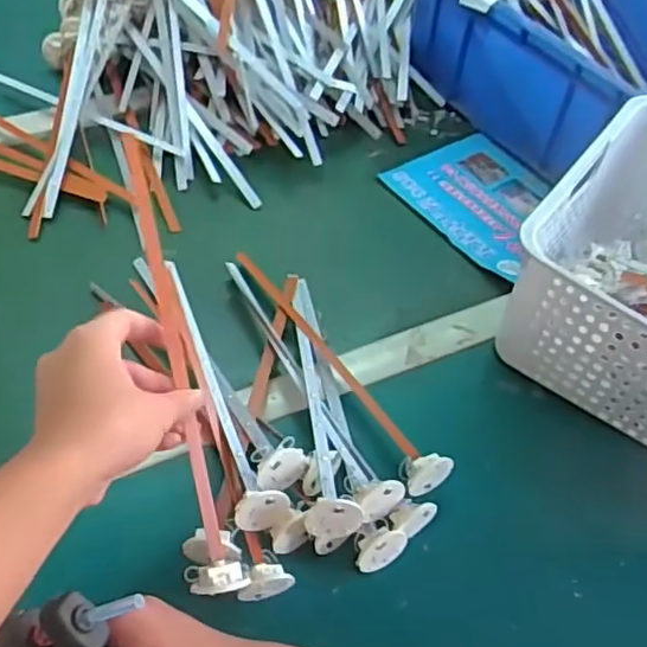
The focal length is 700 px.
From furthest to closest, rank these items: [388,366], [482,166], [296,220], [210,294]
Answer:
1. [482,166]
2. [296,220]
3. [210,294]
4. [388,366]

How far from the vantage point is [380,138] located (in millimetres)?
835

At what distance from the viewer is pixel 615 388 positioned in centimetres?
55.0

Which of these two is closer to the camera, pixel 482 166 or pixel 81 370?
pixel 81 370

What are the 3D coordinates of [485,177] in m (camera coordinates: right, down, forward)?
(0.171, -0.149, 0.810)

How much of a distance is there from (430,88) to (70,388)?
66.0 cm

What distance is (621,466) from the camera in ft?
1.766

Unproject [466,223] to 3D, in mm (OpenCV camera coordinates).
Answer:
(141, -93, 746)

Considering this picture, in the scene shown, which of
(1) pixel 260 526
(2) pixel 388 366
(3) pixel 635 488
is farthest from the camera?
(2) pixel 388 366

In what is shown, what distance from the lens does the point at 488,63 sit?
83.1cm

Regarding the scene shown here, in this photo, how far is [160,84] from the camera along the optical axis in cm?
80.0

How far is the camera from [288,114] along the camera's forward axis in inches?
30.65

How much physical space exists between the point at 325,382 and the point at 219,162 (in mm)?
301

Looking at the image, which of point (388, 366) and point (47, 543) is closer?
point (47, 543)

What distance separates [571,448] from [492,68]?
46.2cm

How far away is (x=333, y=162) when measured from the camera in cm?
79.3

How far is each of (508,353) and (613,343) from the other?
0.328ft

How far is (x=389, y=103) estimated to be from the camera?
2.813 feet

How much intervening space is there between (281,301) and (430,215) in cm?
20.2

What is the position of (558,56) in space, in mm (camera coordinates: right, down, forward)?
(223, -247, 749)

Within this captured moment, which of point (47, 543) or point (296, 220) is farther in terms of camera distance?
point (296, 220)

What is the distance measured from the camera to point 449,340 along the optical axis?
24.83 inches

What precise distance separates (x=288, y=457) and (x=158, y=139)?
446mm
